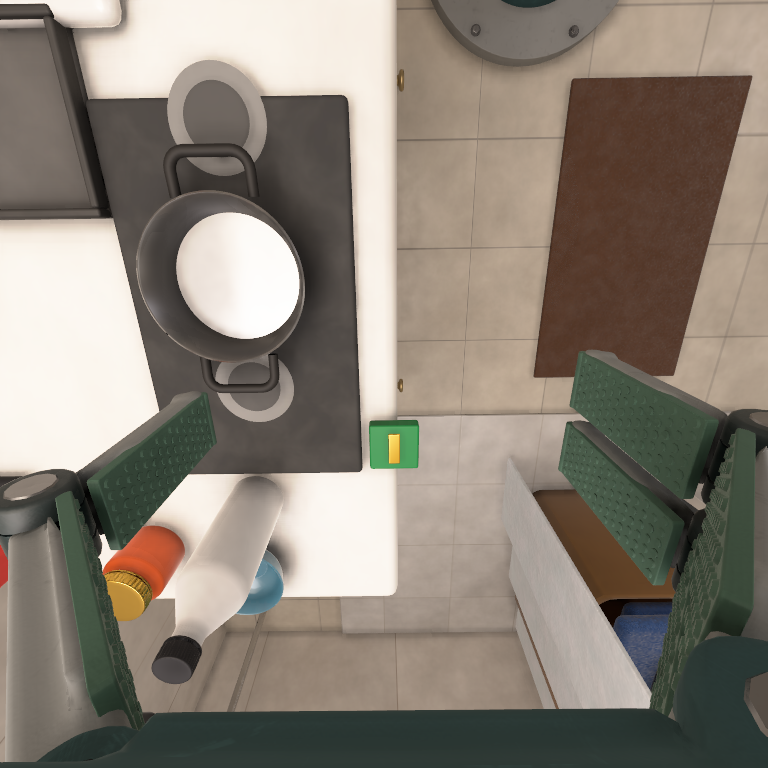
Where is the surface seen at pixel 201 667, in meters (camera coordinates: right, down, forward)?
(-0.749, 1.164, 1.548)

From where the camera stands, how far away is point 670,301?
125.2 cm

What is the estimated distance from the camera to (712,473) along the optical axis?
0.349 feet

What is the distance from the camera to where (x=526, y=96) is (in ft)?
3.50

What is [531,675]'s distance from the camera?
1.59 meters

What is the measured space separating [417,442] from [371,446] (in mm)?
56

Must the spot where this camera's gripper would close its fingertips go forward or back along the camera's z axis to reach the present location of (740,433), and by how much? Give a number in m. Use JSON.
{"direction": "back", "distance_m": 0.081}

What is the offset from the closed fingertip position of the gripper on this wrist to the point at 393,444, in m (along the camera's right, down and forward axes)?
(0.009, 0.058, 0.276)

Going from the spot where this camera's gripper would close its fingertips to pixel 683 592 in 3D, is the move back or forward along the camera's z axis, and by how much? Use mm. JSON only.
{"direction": "back", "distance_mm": 81}

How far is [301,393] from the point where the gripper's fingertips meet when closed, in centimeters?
28.1

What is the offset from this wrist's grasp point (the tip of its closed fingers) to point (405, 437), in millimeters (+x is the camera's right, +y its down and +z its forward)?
(23, 49, 276)

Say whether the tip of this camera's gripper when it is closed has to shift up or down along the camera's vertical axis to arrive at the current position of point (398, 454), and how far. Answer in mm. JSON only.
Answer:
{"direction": "down", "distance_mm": 71}

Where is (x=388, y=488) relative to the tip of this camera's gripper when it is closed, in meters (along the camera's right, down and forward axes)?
(0.003, 0.123, 0.323)

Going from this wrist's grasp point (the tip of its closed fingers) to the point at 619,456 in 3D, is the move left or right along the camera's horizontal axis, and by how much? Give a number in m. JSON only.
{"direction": "right", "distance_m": 0.088}

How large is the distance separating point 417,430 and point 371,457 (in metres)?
0.07

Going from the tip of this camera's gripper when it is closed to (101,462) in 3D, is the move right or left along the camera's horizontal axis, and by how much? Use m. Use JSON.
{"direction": "left", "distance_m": 0.091}

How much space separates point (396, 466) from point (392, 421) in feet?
0.19

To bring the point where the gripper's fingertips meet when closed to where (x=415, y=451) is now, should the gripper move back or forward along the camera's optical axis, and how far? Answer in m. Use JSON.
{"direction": "forward", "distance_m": 0.283}

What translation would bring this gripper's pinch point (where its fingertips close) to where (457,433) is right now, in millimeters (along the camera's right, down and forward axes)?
(273, 171, 1240)

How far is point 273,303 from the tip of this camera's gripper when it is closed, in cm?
27.2
